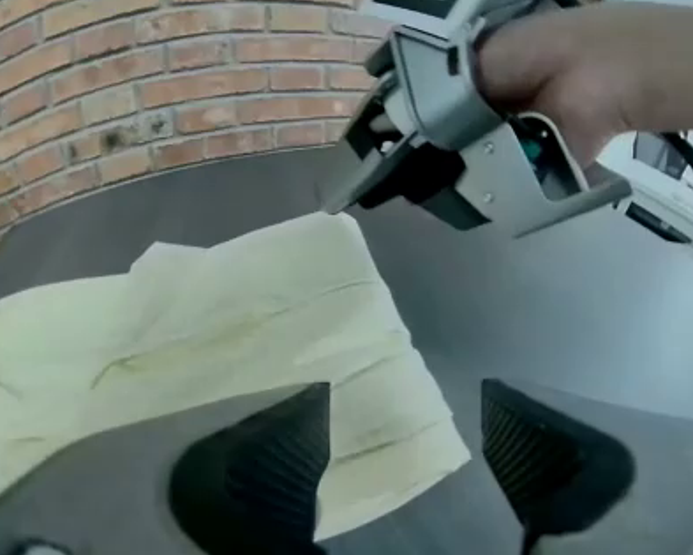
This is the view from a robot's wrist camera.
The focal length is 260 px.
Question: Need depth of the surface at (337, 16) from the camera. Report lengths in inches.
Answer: 16

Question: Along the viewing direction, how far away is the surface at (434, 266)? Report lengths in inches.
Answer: 10

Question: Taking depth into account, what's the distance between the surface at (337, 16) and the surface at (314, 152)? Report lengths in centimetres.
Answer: 29

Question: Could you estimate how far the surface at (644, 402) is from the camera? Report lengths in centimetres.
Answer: 12

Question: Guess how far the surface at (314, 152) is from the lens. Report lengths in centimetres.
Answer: 54

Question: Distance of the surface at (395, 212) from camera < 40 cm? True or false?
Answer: True.

